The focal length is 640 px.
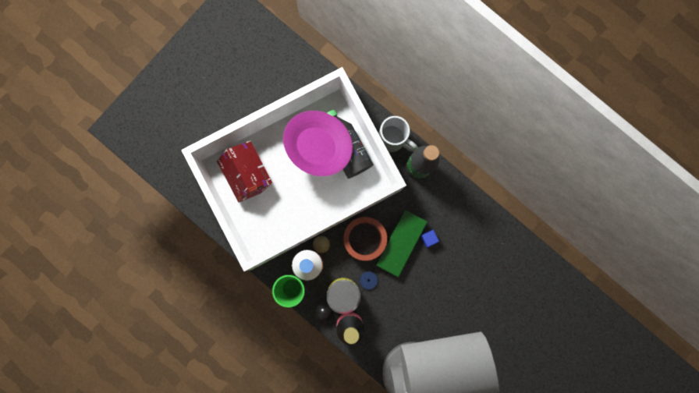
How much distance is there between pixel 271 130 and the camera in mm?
1532

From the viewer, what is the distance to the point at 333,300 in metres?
1.39

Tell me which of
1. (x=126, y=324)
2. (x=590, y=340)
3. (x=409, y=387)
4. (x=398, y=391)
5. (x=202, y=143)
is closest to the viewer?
(x=409, y=387)

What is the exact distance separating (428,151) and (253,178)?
40.3 centimetres

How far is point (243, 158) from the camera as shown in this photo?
1.44 m

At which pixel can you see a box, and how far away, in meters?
[401, 243], 1.487 meters

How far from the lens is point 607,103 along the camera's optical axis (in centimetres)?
226.8

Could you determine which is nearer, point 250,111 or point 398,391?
point 398,391

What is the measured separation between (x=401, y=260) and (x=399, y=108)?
898 millimetres

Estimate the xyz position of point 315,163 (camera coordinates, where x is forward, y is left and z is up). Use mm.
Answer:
(1427, 76, 74)

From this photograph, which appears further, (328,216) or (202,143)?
(328,216)

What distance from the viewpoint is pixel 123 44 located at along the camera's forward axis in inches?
89.00

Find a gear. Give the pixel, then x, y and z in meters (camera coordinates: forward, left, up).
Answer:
(370,283), at (1.499, -0.048, -0.204)

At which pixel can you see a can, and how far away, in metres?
[343,295], 1.394 metres

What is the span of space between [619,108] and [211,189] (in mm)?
1542

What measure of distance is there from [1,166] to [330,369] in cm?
133.8

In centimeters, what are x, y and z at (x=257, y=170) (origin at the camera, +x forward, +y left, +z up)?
(144.9, 21.0, 5.9)

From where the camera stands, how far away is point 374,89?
7.415 feet

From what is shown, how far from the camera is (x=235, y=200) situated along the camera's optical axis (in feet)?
4.97

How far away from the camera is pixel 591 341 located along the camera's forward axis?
1.50m
